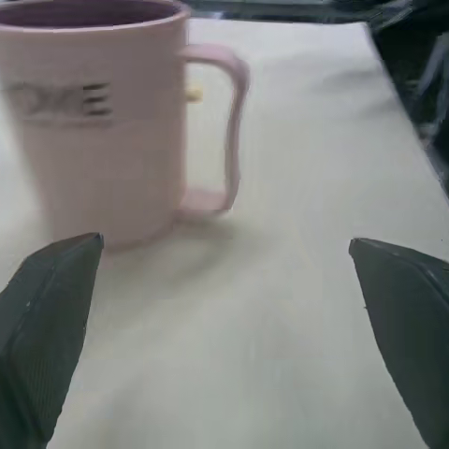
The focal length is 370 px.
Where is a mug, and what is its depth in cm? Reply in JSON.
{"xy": [89, 70], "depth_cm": 12.1}
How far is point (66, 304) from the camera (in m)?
0.074
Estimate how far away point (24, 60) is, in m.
0.120
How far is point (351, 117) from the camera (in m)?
0.311
